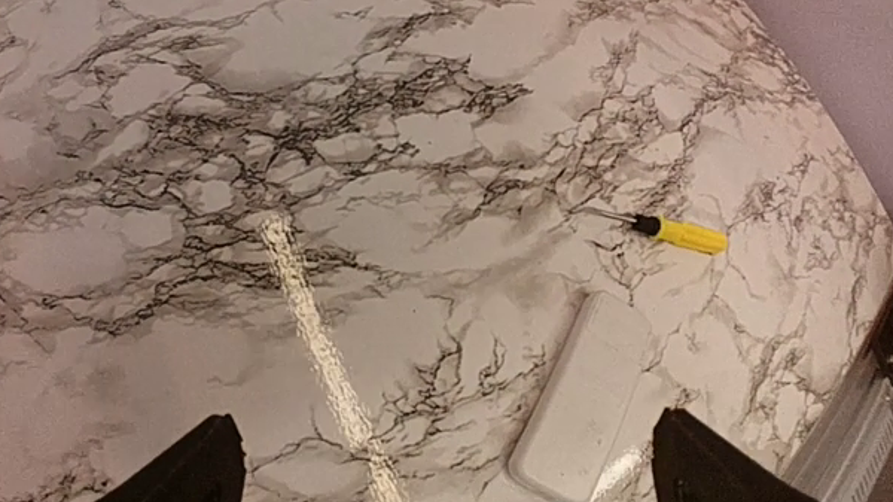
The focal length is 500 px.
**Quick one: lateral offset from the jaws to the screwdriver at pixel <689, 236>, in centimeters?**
Right 19.2 cm.

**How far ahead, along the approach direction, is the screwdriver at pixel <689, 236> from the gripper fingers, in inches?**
Approx. 10.0 in.

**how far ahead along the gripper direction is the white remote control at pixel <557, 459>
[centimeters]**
Approx. 10.1 cm.

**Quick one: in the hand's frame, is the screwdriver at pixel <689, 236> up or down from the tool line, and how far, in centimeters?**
Down 9.6 cm.

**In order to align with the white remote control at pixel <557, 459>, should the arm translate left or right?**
Right.

